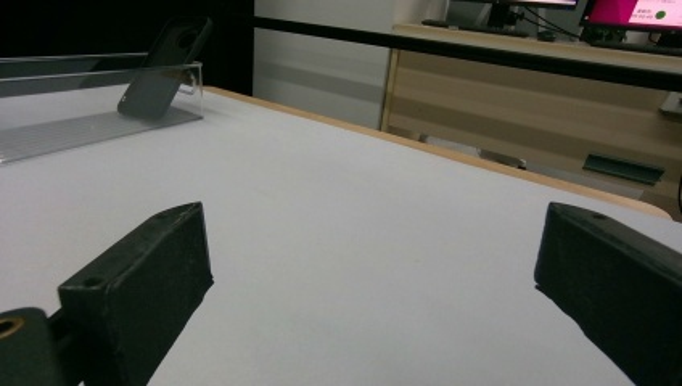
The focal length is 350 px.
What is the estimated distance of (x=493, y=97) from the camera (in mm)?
1342

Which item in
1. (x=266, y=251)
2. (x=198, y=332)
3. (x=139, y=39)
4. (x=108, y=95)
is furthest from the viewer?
(x=139, y=39)

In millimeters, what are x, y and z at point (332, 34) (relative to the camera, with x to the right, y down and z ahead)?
(-26, -557, 1218)

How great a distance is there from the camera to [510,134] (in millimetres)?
1369

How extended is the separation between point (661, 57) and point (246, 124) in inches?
50.05

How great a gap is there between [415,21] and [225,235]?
163.0cm

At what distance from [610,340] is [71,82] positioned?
17.21 inches

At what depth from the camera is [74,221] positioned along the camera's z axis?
256 mm

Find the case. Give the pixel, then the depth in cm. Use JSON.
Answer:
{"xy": [166, 68], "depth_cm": 41.2}

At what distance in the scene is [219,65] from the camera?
149.5 centimetres

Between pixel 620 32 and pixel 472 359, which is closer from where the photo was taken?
pixel 472 359

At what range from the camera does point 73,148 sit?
365 mm

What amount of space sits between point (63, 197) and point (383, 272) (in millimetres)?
265

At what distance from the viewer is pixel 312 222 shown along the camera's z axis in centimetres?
28.6

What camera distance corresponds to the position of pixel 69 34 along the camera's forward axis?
3.359 feet

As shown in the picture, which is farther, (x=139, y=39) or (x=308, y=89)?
(x=308, y=89)

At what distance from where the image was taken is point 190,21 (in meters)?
0.491

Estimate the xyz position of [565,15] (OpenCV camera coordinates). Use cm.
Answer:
(106.4, -84.2, 163.1)
